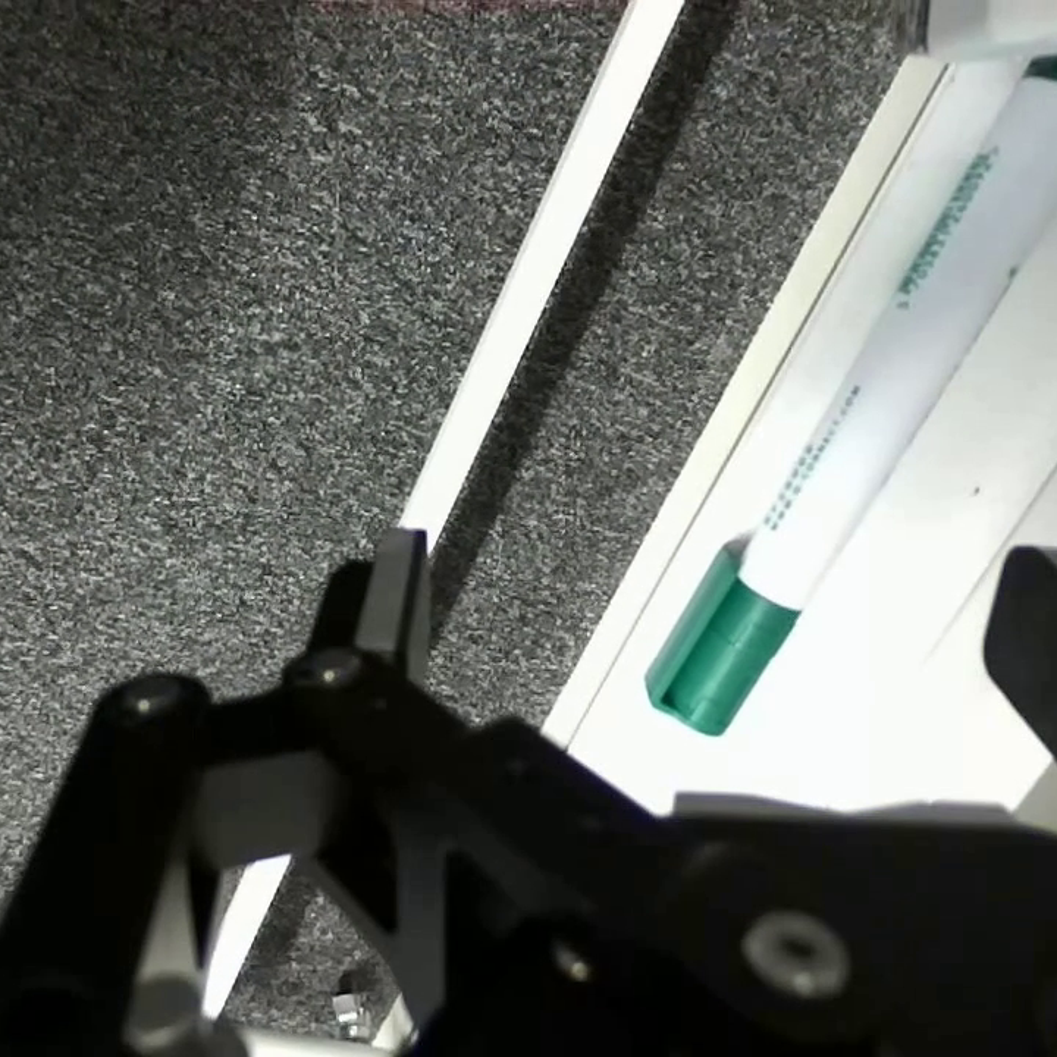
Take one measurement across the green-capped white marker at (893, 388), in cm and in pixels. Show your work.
Physical span ~ 1.6 cm
Edges: (854, 364), (928, 410)
Span in the image = sqrt((928 - 854)**2 + (410 - 364)**2) = 87 px
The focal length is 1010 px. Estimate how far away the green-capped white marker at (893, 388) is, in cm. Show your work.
Distance from the camera = focal length * physical span / span in the image = 1010 * 1.6 / 87 = 18.6 cm
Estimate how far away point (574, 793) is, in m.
0.093
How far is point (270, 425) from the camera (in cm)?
87.3
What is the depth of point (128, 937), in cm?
8.1
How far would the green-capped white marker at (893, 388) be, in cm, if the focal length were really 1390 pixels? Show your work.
Distance from the camera = focal length * physical span / span in the image = 1390 * 1.6 / 87 = 25.6 cm
